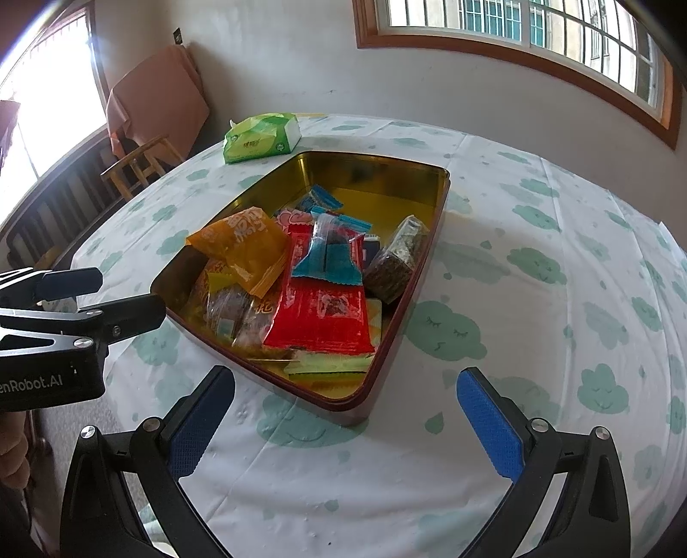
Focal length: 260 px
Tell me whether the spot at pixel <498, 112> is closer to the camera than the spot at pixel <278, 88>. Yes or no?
Yes
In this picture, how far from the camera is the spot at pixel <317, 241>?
16.2cm
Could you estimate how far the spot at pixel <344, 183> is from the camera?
29.7cm
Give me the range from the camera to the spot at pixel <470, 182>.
30.5cm
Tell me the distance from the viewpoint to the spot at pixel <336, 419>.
14.4cm
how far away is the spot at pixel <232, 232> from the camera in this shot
16.9cm
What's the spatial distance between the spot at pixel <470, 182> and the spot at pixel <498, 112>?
89.4cm
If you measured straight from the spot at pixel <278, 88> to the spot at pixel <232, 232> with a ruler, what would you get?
168.4cm
